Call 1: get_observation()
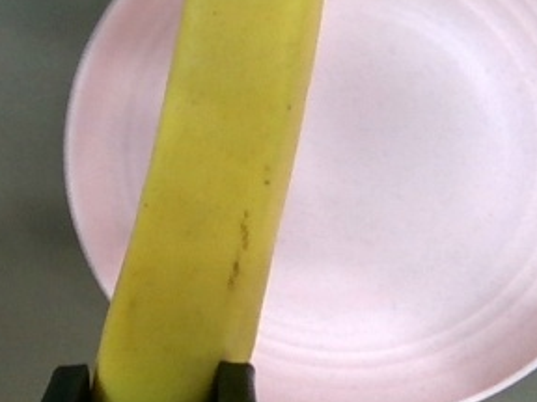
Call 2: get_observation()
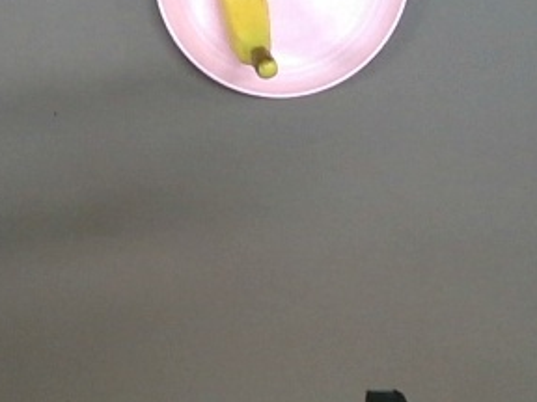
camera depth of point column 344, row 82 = 59cm
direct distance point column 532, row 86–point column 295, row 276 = 25cm
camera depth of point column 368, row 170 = 62cm
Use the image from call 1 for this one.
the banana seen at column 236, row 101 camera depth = 14cm
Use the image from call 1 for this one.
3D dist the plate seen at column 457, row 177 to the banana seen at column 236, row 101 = 14cm
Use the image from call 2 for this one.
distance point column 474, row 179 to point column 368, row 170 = 9cm
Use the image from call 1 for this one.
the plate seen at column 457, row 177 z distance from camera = 27cm
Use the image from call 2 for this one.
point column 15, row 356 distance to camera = 66cm
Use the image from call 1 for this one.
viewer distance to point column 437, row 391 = 28cm
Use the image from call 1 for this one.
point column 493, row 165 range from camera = 26cm
